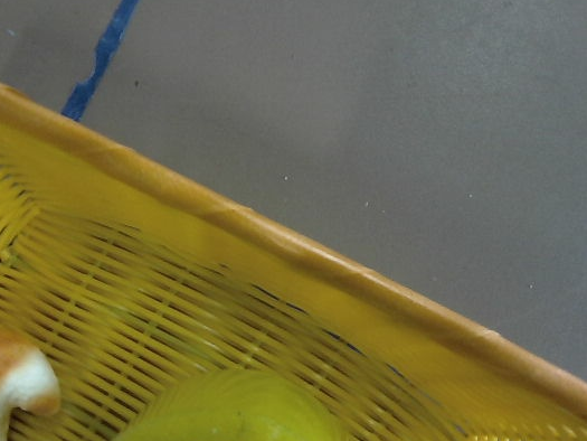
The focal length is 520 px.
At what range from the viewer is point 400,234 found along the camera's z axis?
0.755ft

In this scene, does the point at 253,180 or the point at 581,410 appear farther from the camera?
the point at 253,180

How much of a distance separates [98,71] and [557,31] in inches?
8.36

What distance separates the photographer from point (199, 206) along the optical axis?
167mm

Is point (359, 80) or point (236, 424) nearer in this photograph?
point (236, 424)

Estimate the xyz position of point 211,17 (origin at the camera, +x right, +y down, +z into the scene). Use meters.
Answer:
(-0.038, -0.095, 0.243)

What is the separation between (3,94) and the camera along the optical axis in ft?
0.573

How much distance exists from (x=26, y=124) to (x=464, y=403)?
189mm

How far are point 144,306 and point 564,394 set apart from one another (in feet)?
0.544

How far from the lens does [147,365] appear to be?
0.742ft

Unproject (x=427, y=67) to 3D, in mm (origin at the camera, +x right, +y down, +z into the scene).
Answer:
(61, -70, 234)

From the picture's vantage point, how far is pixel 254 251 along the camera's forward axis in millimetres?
175

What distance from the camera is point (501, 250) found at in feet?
0.742

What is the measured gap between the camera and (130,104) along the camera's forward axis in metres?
0.244

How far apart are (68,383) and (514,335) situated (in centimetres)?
19.6

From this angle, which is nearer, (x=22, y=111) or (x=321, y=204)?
(x=22, y=111)

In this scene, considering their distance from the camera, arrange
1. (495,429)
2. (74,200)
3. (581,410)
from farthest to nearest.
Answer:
(74,200) > (495,429) > (581,410)

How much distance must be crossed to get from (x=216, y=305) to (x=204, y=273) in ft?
0.048

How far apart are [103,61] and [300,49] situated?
3.67 inches

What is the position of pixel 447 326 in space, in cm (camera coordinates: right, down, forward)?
(4.8, 3.3, 16.1)

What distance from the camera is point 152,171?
168 millimetres

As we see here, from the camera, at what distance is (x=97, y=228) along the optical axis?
9.07 inches

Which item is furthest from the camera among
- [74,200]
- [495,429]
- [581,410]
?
[74,200]
